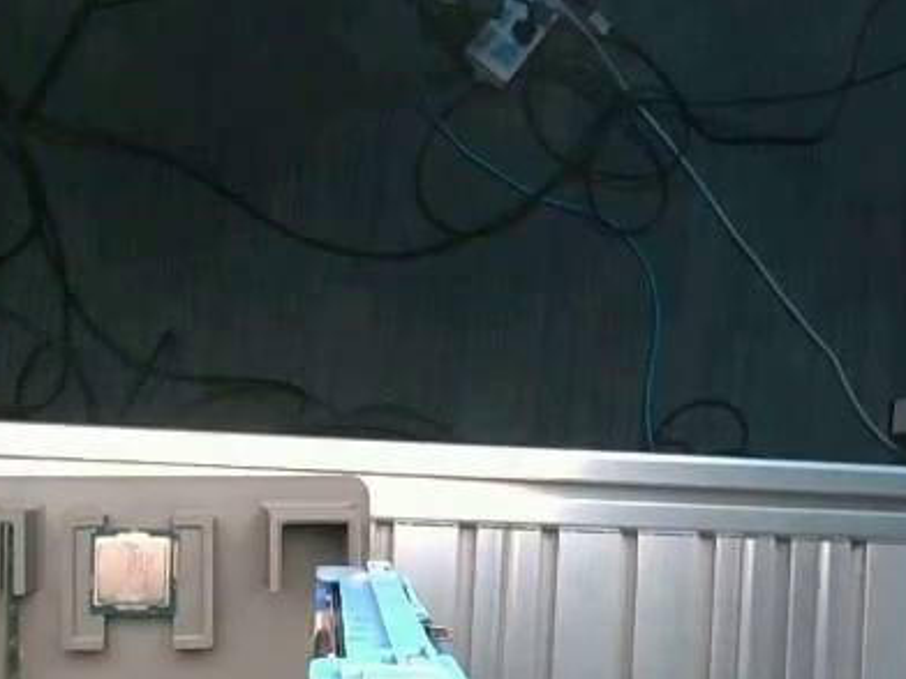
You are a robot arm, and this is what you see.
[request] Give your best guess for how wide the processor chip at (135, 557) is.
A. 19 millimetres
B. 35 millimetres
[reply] B.
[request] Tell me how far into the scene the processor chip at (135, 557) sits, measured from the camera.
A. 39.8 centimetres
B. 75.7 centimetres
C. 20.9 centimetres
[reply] A.
